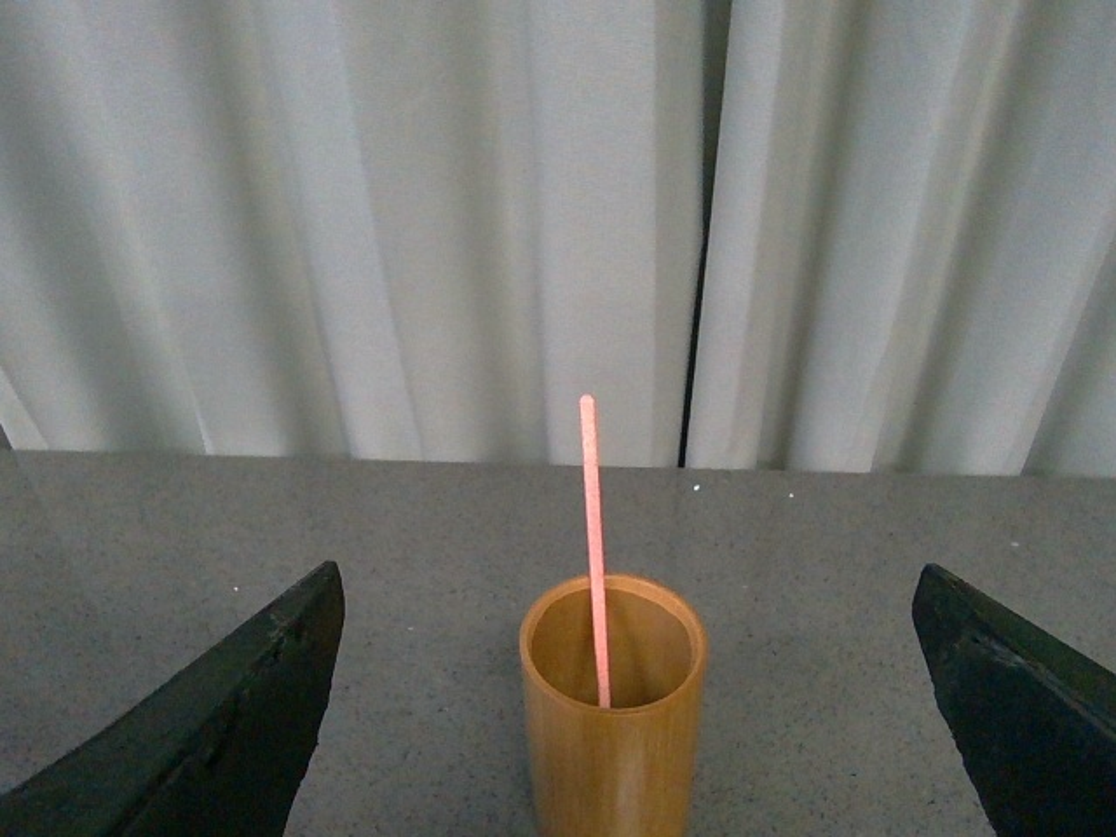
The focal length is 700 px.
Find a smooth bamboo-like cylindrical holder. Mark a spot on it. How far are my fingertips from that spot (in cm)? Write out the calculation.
Where the fingertips would meet: at (613, 583), depth ≈ 10.0 cm
Smooth bamboo-like cylindrical holder: at (611, 768), depth ≈ 27.9 cm
Forward = object depth - fingertip depth = 27.9 - 10.0 = 17.9 cm
Right of the fingertips ≈ 1.3 cm
Down from the fingertips ≈ 11.5 cm
Total distance = sqrt(forward^2 + right^2 + down^2) = sqrt(17.9^2 + 1.3^2 + 11.5^2) = 21.3 cm
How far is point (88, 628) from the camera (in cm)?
48.6
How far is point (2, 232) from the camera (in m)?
0.591
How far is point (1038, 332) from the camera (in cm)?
56.0
